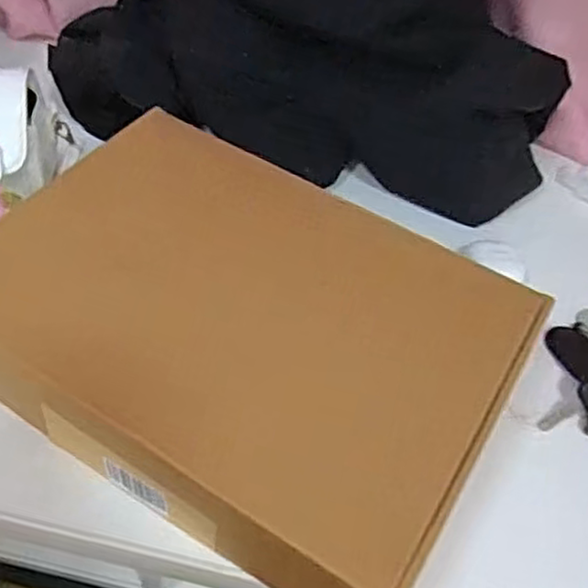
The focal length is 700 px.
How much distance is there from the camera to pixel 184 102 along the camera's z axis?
0.695 m

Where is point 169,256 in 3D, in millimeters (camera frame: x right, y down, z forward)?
(-102, -31, 567)

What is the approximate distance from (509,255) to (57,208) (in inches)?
15.06

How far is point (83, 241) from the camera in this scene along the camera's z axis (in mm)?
539

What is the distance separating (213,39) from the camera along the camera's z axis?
69.2cm

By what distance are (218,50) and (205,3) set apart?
0.049 meters

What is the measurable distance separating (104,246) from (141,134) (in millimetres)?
100

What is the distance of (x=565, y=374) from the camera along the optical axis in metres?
0.572

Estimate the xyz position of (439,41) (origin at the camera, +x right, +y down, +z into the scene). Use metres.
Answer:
(0.135, -0.234, 0.656)

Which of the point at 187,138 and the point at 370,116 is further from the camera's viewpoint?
the point at 370,116

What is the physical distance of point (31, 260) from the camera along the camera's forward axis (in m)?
0.516

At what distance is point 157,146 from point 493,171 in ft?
1.042

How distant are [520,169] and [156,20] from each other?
1.288 feet

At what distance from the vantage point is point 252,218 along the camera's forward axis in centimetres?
58.0

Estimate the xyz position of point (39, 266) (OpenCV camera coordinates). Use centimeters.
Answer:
(-19.2, -2.1, 52.0)

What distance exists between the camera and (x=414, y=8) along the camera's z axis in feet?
2.152

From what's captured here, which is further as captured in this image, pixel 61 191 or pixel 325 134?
pixel 325 134

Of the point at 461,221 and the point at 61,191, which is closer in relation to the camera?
the point at 61,191

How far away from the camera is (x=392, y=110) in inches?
26.94

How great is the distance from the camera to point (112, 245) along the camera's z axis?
551mm

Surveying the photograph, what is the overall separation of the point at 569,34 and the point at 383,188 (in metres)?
0.229
